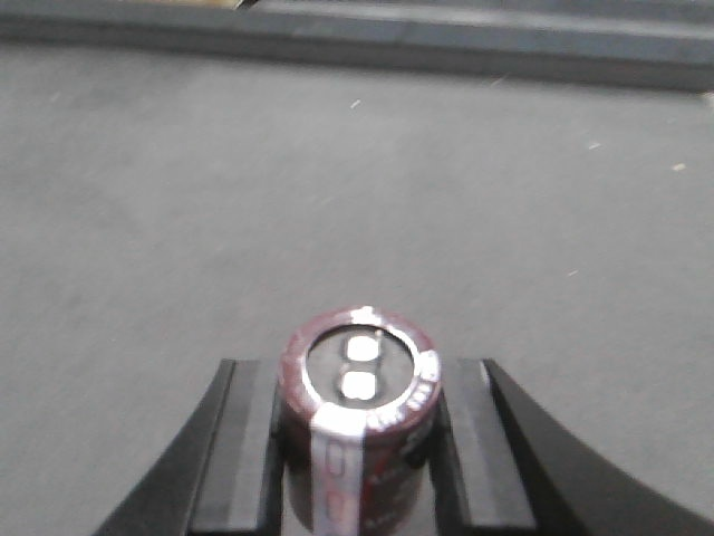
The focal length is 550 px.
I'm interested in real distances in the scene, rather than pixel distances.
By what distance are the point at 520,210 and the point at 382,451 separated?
0.509 metres

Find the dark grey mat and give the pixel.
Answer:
(336, 190)

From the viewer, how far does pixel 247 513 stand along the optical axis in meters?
0.076

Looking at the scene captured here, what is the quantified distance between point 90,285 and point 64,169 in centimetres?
19.9

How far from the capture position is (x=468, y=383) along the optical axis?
4.05 inches

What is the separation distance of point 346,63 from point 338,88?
0.231 feet

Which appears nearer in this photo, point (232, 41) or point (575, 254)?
point (575, 254)

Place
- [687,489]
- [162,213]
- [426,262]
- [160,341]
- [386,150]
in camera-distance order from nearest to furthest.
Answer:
1. [687,489]
2. [160,341]
3. [426,262]
4. [162,213]
5. [386,150]

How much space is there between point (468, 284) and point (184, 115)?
434mm

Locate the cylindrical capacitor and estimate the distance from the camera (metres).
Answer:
(359,429), 0.093 metres

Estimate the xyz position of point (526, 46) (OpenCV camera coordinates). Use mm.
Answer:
(231, -279, 759)

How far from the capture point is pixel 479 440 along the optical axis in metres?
0.091

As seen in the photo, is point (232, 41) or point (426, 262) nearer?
point (426, 262)

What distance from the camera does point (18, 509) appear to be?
1.127 ft

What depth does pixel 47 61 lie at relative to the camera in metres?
0.819

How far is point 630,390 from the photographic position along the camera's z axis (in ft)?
1.349

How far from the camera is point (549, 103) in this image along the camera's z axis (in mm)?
741

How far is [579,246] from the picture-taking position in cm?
52.9

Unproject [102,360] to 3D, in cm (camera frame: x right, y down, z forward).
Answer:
(-19.5, 8.3, 42.7)
